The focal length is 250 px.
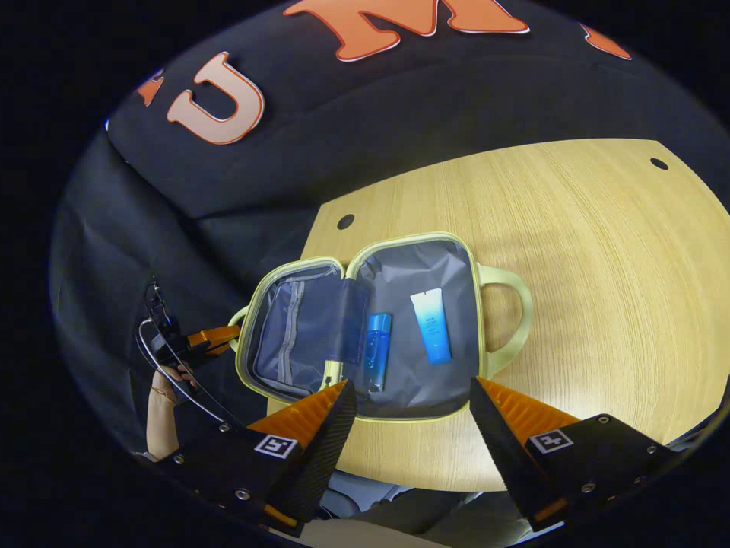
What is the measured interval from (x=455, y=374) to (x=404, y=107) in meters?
0.547

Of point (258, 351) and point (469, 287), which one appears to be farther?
point (258, 351)

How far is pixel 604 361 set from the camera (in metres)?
0.180

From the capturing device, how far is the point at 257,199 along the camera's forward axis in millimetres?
685

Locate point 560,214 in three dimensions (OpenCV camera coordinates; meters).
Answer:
(0.338, -0.127, 0.321)

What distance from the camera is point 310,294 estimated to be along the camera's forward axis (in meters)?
0.496

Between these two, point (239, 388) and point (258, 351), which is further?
point (239, 388)

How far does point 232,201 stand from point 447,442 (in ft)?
2.852

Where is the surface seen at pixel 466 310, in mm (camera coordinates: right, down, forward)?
(136, 56, 308)

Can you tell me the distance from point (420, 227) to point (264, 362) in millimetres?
454

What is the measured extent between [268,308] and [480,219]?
19.54 inches

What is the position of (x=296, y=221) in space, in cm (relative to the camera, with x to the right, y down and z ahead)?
(-23.3, -19.7, 79.0)

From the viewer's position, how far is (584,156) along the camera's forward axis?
1.073 ft

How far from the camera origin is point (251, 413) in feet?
3.186

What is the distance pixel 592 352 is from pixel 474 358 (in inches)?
6.77

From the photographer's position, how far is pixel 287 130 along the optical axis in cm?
45.2

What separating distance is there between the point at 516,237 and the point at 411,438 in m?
0.406

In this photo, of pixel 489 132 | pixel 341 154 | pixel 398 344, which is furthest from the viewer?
pixel 341 154

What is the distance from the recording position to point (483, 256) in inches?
14.80

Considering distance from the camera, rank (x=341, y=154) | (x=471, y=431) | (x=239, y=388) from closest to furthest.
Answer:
1. (x=471, y=431)
2. (x=341, y=154)
3. (x=239, y=388)

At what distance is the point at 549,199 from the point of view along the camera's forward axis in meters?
0.346

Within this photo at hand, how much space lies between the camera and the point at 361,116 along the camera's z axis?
0.419 m

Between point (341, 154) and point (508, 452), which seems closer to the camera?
point (508, 452)
